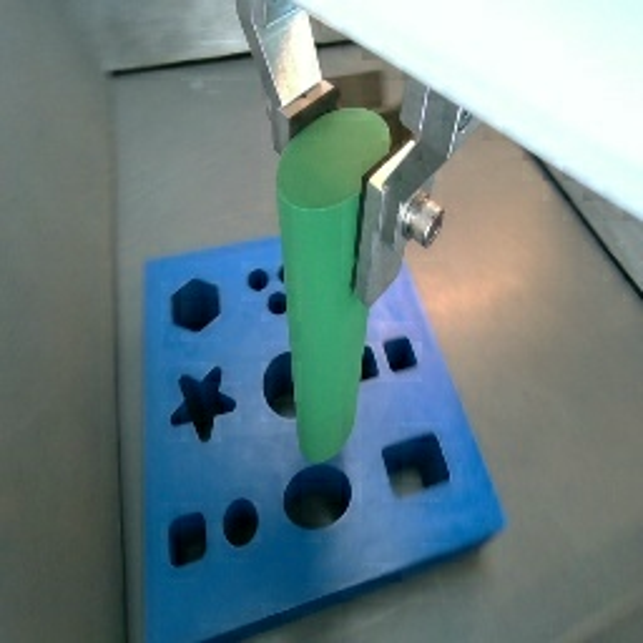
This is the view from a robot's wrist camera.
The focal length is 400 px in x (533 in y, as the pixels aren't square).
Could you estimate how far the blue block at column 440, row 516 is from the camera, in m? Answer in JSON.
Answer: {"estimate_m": 0.257}
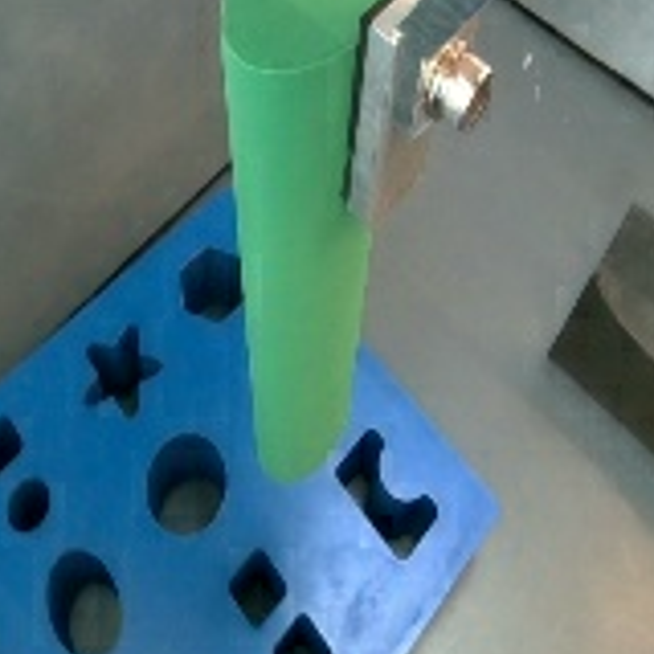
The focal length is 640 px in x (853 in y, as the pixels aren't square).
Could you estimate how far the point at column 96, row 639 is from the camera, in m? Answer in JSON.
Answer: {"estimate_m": 0.350}
